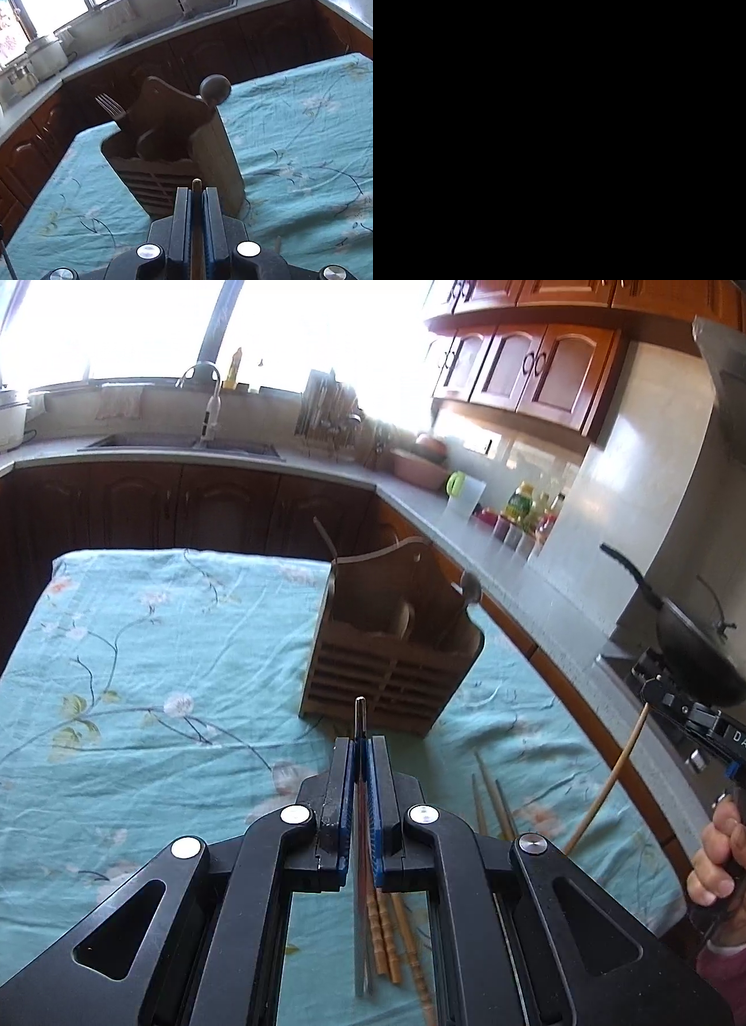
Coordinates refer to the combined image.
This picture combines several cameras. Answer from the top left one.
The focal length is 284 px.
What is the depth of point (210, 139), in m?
0.293
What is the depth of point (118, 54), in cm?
138.5
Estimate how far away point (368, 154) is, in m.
0.322
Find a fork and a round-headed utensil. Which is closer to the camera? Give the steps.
Fork: pixel (109, 106), depth ≈ 37.3 cm
Round-headed utensil: pixel (215, 88), depth ≈ 30.4 cm
Comparison: 30.4 < 37.3
Closer to the camera: round-headed utensil
